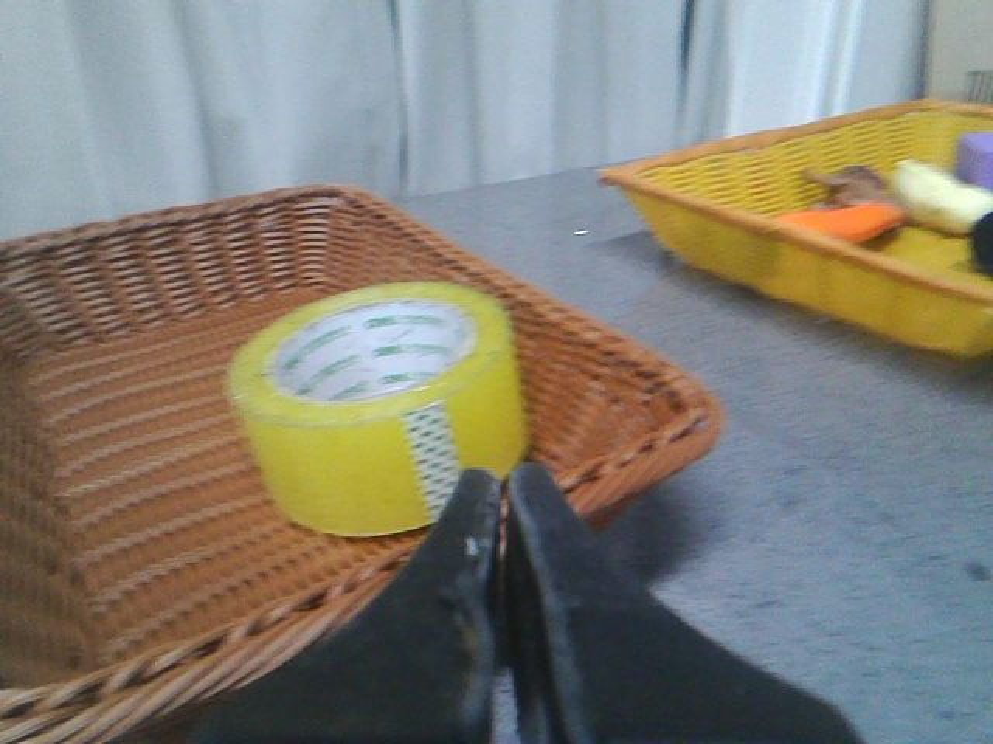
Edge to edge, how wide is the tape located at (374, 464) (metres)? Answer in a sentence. Side to side, the width of the tape located at (374, 464) is about 0.102 m.
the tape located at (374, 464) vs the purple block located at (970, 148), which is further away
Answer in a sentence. Between the purple block located at (970, 148) and the tape located at (374, 464), the one that lies farther from the camera is the purple block.
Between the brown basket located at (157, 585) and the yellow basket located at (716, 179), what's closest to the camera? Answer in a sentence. Comparing the brown basket located at (157, 585) and the yellow basket located at (716, 179), the smaller distance from the camera belongs to the brown basket.
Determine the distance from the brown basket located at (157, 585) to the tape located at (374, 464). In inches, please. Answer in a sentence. Measured point to point, the brown basket located at (157, 585) and the tape located at (374, 464) are 3.5 in apart.
